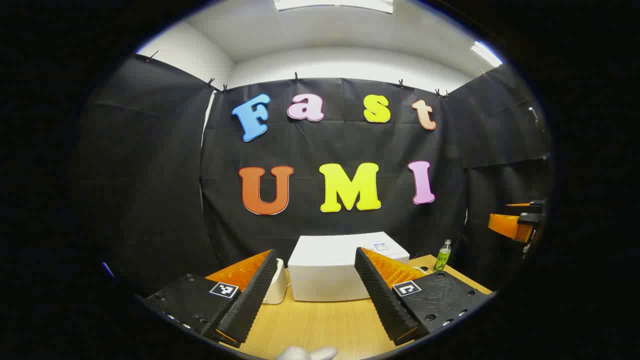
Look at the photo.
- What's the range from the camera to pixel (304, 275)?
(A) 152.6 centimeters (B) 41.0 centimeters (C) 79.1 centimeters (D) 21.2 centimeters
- B
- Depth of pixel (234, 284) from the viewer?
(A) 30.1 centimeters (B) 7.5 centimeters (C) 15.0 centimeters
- B
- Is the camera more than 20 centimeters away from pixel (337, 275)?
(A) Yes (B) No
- A
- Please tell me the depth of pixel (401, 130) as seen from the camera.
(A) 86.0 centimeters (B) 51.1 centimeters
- A
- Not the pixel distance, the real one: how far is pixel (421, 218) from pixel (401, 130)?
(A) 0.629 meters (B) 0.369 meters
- A
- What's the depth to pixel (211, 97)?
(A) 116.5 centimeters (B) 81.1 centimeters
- B
